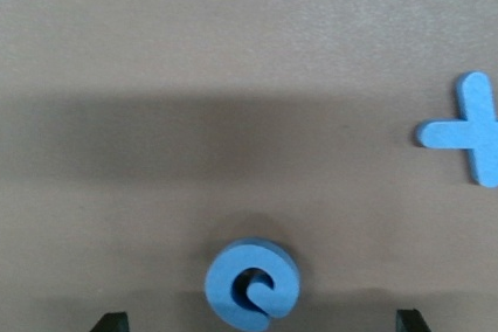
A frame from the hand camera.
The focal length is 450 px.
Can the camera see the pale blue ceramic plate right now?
no
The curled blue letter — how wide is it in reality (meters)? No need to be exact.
0.03m
